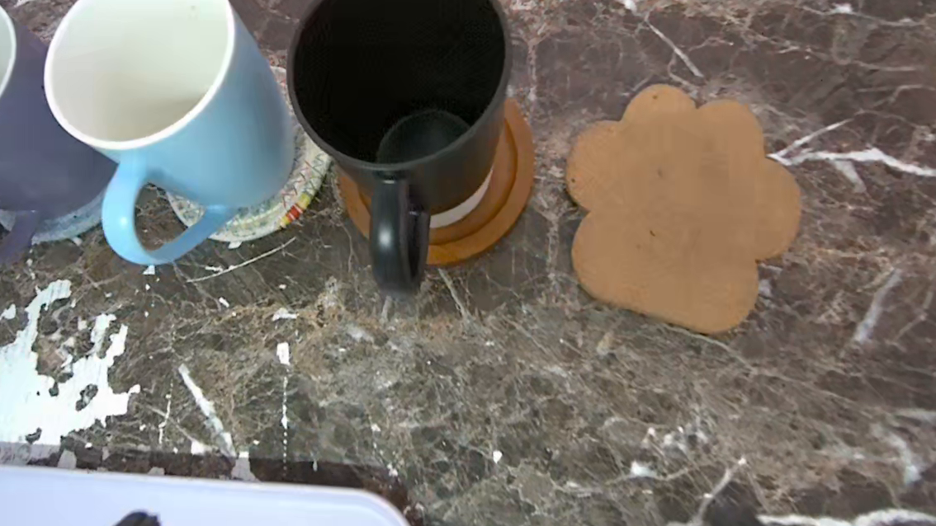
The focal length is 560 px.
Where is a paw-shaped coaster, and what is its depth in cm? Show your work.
Location: (687, 197)
Opposite edges: (644, 313), (712, 102)
Size in the image = √((712 − 644)² + (313 − 102)²) = 222 px
Real size ≈ 11.7 cm
Depth = focal length × real size ÷ size in the image = 560 × 11.7 ÷ 222 = 29.5 cm
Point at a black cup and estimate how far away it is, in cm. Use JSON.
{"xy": [401, 49], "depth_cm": 26.2}
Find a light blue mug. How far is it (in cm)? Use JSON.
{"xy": [165, 94], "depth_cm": 28.3}
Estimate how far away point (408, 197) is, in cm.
21.6
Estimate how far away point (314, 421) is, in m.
0.286
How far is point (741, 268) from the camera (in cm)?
27.6
